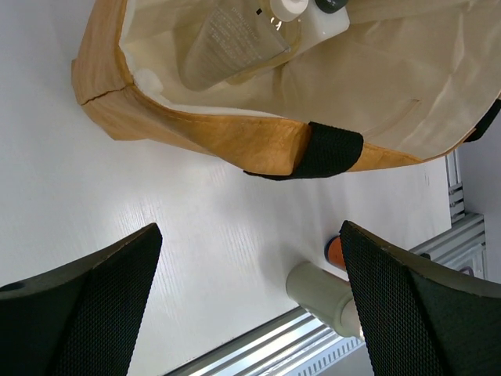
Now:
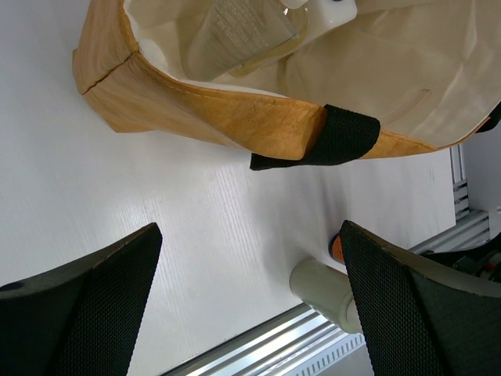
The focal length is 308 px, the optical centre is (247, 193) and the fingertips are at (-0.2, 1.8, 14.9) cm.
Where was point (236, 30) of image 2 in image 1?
[230, 43]
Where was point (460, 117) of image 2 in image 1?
[448, 128]
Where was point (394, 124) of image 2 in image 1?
[384, 135]
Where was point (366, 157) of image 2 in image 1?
[354, 170]
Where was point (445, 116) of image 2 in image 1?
[433, 127]
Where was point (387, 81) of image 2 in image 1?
[379, 91]
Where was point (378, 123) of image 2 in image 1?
[361, 138]
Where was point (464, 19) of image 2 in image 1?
[452, 32]
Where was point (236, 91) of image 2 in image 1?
[225, 114]
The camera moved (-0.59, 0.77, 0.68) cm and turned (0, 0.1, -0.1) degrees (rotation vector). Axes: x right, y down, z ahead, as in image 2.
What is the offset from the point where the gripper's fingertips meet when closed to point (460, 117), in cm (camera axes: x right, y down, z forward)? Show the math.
Match in image 1: (448, 128)
Lens distortion: small
With the camera's turn undone = (448, 128) rotated by (0, -0.1, 0.1) degrees = (447, 128)
Shift in x = 447 − 460 = -13 px
Pixels from centre = 447 − 247 = 200 px
Depth = (focal length × move right − pixels from centre × move ahead) / shift = (308 × (-0.59) − 200 × 0.68) / (-13) = (-181.72 − 136) / (-13) = -317.72 / (-13) = 24.4 cm
Right of the camera ≈ 17.4 cm
Down from the camera ≈ -6.2 cm
From the fingertips = (right, down, depth) − fingertips = (17.4, -6.2, 24.4) − (-0.2, 1.8, 14.9) = (17.6, -8.0, 9.5) cm
If I closed now, would that point be between the fingertips? no
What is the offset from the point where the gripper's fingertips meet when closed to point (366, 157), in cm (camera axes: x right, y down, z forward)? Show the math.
Match in image 1: (354, 170)
Lens distortion: small
With the camera's turn undone = (354, 170) rotated by (0, -0.1, 0.1) degrees = (353, 170)
Shift in x = 353 − 366 = -13 px
Pixels from centre = 353 − 247 = 106 px
Depth = (focal length × move right − pixels from centre × move ahead) / shift = (308 × (-0.59) − 106 × 0.68) / (-13) = (-181.72 − 72.08) / (-13) = -253.8 / (-13) = 19.5 cm
Right of the camera = (x − centre x) × depth / focal length = (366 − 247) × 19.5 / 308 = 7.5 cm
Down from the camera = (y − centre y) × depth / focal length = (157 − 193) × 19.5 / 308 = -2.3 cm
From the fingertips = (right, down, depth) − fingertips = (7.5, -2.3, 19.5) − (-0.2, 1.8, 14.9) = (7.7, -4.1, 4.6) cm
If I closed now, would that point be between the fingertips? no
